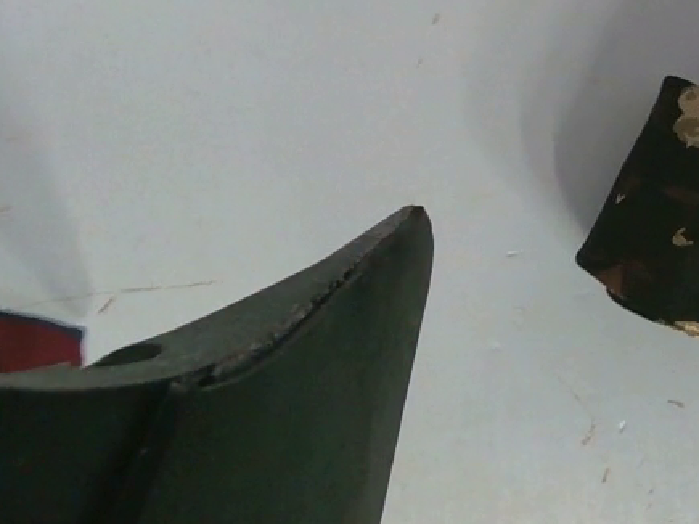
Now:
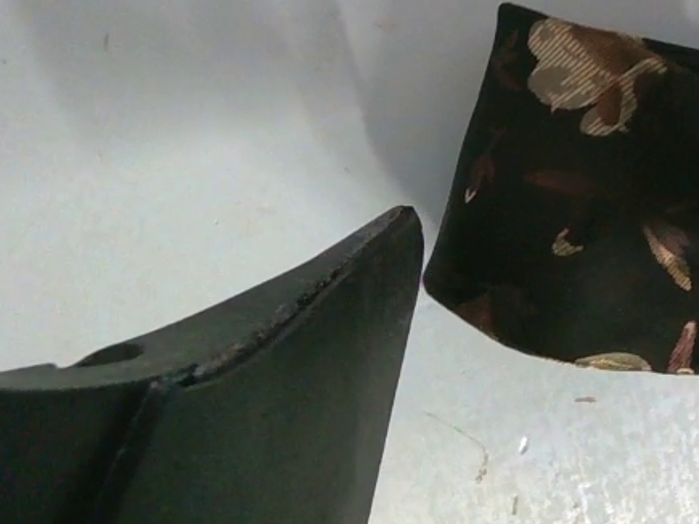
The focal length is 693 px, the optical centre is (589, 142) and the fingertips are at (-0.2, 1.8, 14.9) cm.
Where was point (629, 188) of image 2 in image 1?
out of view
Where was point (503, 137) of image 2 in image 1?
[650, 160]
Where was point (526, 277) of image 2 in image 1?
[649, 257]
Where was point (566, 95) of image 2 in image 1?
[698, 138]
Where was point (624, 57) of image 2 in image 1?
out of view
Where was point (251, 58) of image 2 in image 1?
[500, 88]
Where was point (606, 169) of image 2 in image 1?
out of view
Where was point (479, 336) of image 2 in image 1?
[610, 297]
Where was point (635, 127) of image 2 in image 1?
out of view
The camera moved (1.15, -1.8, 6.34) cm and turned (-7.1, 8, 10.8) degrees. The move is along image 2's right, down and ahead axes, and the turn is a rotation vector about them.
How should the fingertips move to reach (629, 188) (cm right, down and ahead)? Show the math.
Same point in image 1: out of view, so can't triangulate
Depth by eye ~ 14.6 cm
Right of the camera = (x - centre x) * depth / focal length = (629 - 589) * 14.6 / 693 = 0.8 cm
Down from the camera = (y - centre y) * depth / focal length = (188 - 142) * 14.6 / 693 = 1.0 cm
Offset = (right, down, depth) - fingertips = (0.8, 1.0, 14.6) - (-0.2, 1.8, 14.9) = (1.0, -0.8, -0.3) cm
If I closed now, would that point be between the fingertips? yes
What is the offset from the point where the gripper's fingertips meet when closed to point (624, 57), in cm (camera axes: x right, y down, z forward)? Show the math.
Same point in image 1: out of view, so can't triangulate
Depth by eye ~ 14.3 cm
Right of the camera = (x - centre x) * depth / focal length = (624 - 589) * 14.3 / 693 = 0.7 cm
Down from the camera = (y - centre y) * depth / focal length = (57 - 142) * 14.3 / 693 = -1.8 cm
Offset = (right, down, depth) - fingertips = (0.7, -1.8, 14.3) - (-0.2, 1.8, 14.9) = (0.9, -3.6, -0.6) cm
If I closed now, would that point be between the fingertips? no
